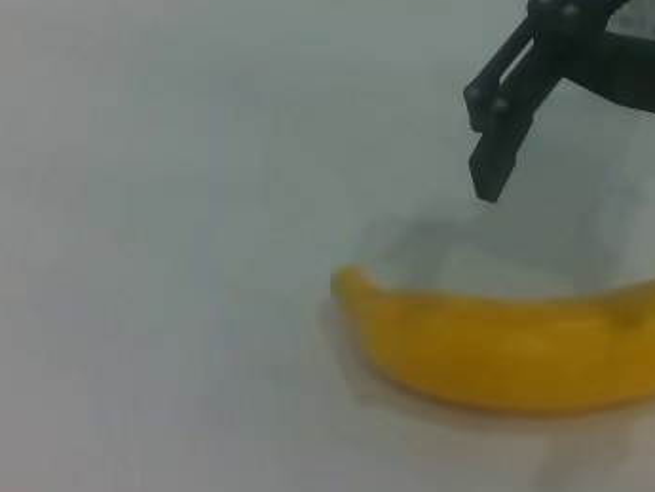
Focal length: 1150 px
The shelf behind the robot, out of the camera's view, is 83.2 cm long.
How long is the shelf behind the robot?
83.2 cm
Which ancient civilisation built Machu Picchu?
The Inca
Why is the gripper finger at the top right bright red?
The gripper finger isn't red; it's a dark, nearly black colour.
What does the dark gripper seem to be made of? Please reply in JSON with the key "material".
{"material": "plastic or metal"}
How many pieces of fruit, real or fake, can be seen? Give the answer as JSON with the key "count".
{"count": 1}
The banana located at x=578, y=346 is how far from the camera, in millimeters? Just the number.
398
